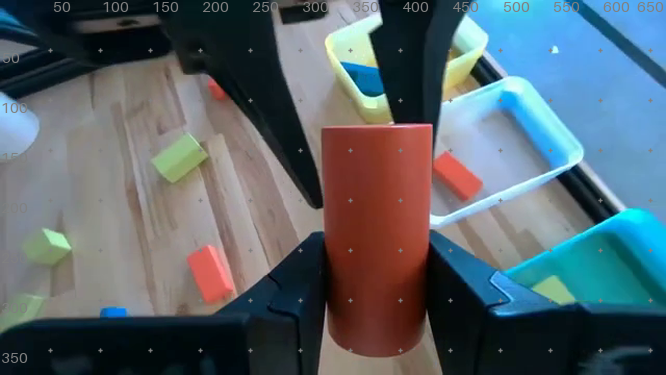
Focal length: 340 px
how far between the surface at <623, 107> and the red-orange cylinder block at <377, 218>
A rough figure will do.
~1815mm
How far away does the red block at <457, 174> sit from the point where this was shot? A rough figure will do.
It's about 409mm away.
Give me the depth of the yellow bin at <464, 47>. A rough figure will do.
Looks like 462mm.
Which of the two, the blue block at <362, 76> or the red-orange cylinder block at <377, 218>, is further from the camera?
It would be the blue block.
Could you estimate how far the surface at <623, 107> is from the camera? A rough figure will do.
1406mm.
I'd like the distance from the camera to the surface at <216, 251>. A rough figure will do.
410mm from the camera.
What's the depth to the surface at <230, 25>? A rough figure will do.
90mm from the camera.
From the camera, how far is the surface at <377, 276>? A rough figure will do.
About 85mm.
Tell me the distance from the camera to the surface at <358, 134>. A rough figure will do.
Approximately 81mm.
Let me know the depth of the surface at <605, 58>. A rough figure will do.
Maybe 1513mm.
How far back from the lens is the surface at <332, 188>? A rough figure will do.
I'd say 87mm.
